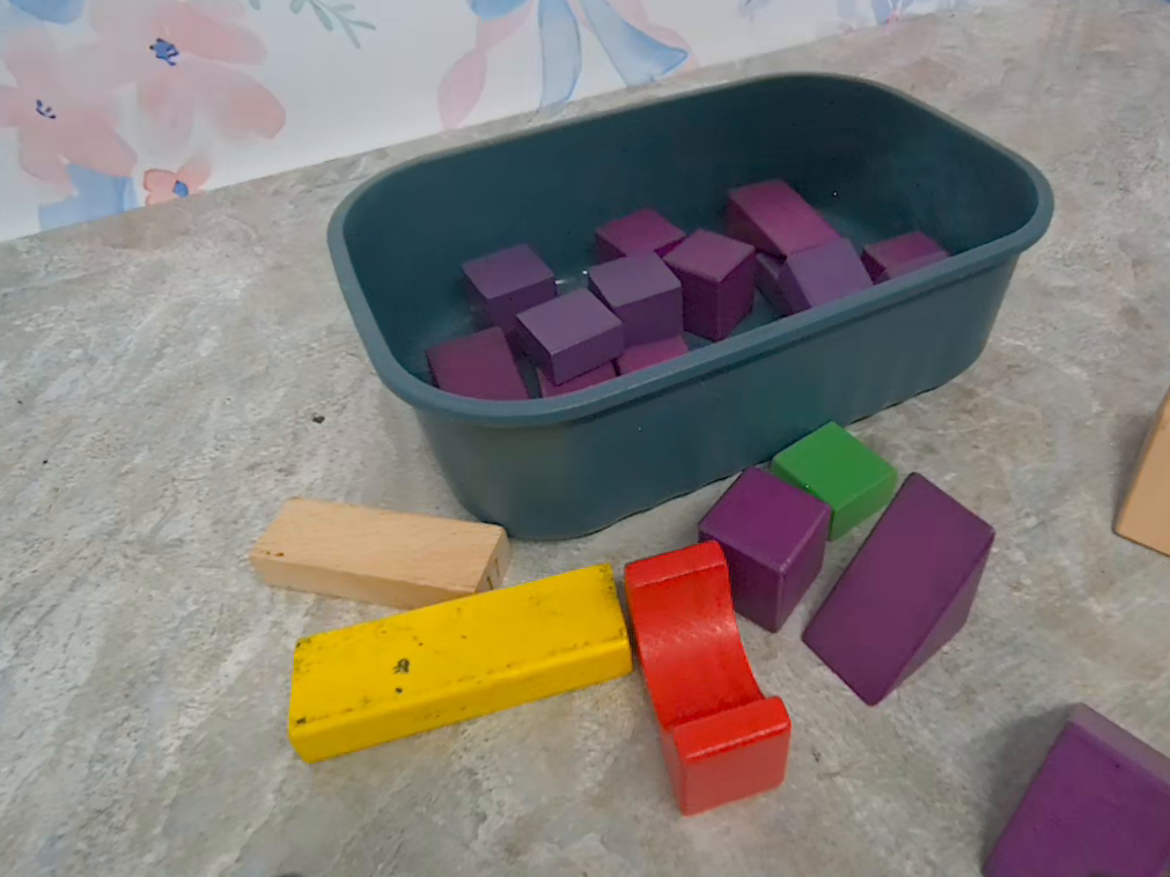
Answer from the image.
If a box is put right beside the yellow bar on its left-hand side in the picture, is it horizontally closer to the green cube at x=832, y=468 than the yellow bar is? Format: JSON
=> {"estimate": "no"}
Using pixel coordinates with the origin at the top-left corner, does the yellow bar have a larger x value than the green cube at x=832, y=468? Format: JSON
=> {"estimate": "no"}
